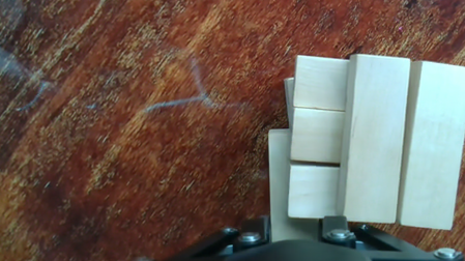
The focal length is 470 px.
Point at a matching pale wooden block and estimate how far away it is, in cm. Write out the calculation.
Pixel: (440, 82)
Endpoints: (426, 227), (442, 64)
Apparent size = sqrt((442 - 426)**2 + (227 - 64)**2) = 164 px
Actual size ~ 7.5 cm
Distance from the camera = focal length * actual size / apparent size = 470 * 7.5 / 164 = 21.5 cm
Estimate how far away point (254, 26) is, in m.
0.308
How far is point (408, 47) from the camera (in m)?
0.318
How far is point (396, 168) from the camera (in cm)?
21.4
